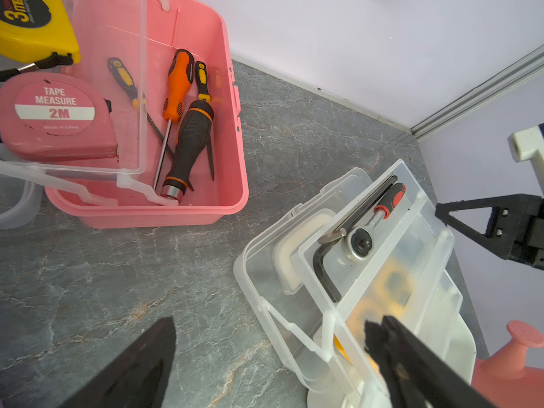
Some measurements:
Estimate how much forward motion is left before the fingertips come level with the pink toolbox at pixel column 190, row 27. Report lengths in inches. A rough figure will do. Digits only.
13
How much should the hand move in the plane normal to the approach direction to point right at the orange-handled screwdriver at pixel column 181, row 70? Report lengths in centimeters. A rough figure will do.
12 to the left; 10 up
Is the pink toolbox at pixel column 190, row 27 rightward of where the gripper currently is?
No.
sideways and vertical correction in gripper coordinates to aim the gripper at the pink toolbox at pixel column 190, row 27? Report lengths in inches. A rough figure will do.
4 to the left; 6 up
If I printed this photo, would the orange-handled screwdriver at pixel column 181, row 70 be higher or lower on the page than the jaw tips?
Higher.
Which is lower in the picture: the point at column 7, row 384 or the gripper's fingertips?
The point at column 7, row 384.
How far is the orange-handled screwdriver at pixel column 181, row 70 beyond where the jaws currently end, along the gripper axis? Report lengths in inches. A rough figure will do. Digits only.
11
